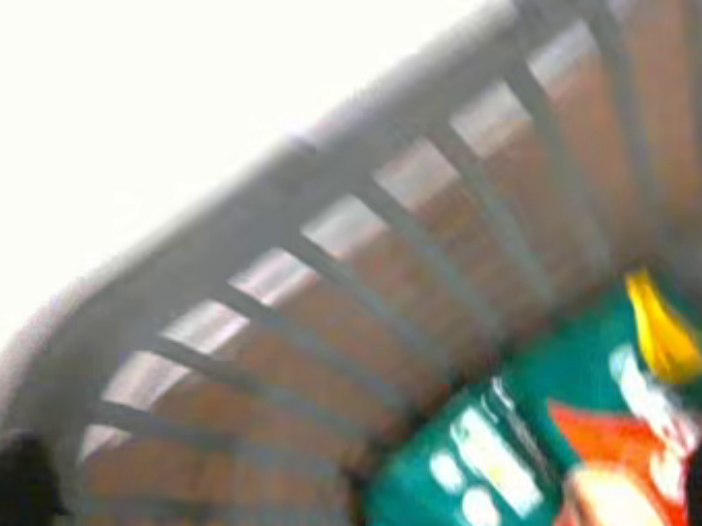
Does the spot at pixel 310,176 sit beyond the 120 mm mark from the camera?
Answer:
yes
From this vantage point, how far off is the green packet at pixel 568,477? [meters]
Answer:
0.337 m
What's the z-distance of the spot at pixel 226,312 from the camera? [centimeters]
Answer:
29.5 cm
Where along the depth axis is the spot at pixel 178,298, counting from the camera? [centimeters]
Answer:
27.7 cm
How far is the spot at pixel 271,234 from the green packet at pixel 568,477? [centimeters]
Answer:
19.7 cm
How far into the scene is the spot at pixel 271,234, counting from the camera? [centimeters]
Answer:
27.1 cm
